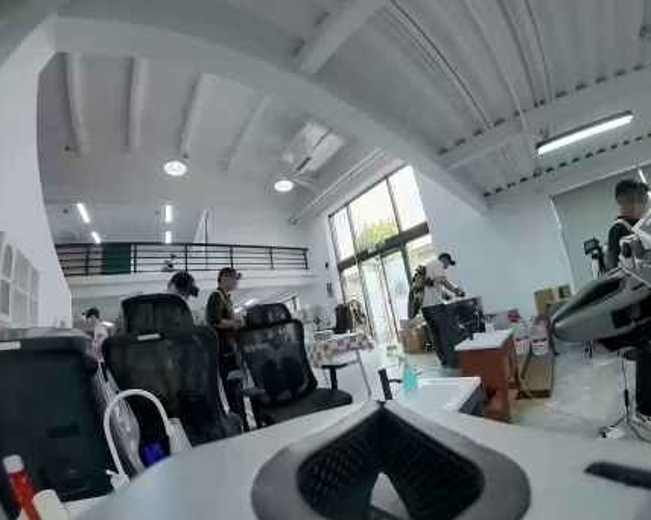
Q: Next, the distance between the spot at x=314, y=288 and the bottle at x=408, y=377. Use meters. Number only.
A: 6.5
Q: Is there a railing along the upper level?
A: Yes, there is.
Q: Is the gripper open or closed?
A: I can't tell for sure from this view.
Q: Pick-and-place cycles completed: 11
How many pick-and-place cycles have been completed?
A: 11 cycles
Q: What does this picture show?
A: A wide view of a bright, white-walled workspace with desks, office chairs, several people, and a tall window.
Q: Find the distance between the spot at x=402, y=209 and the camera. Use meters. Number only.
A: 5.6
